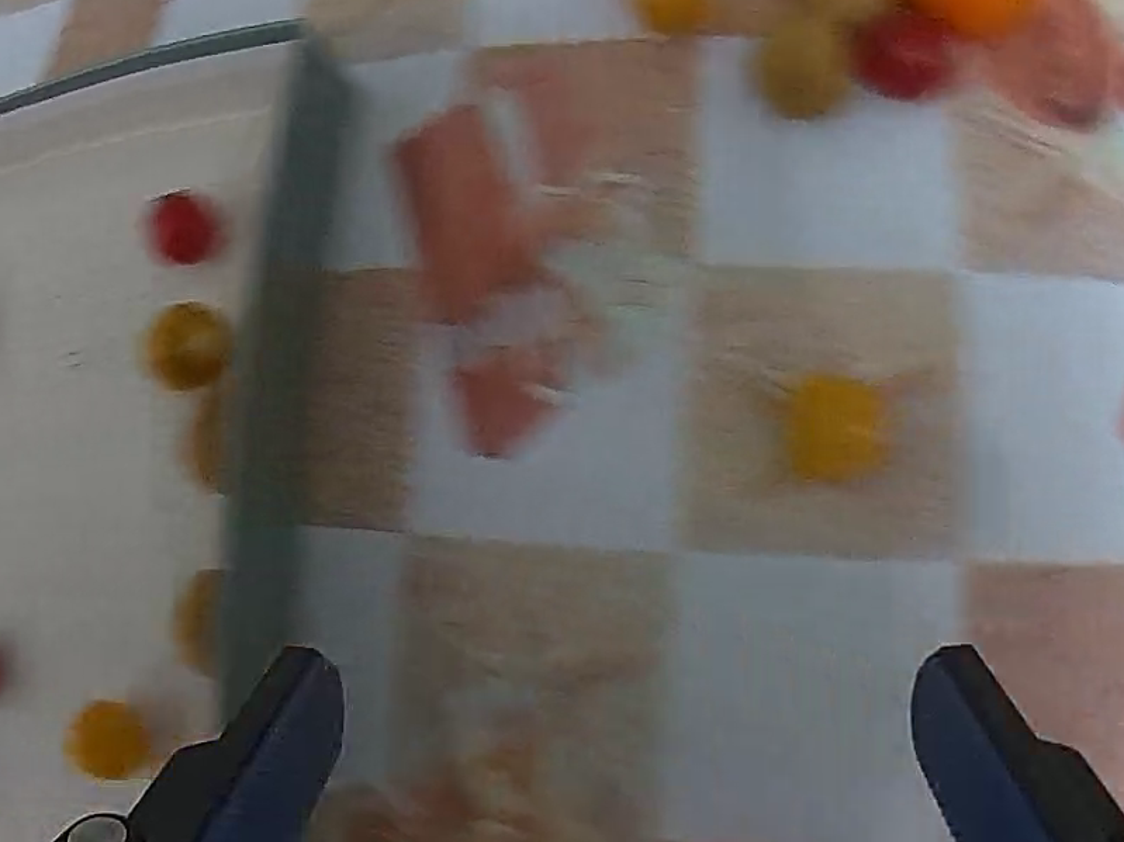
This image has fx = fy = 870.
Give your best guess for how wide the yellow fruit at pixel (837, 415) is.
roughly 0.8 in
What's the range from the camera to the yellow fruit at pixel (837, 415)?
roughly 6.8 in
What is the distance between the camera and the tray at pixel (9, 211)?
roughly 9.6 in
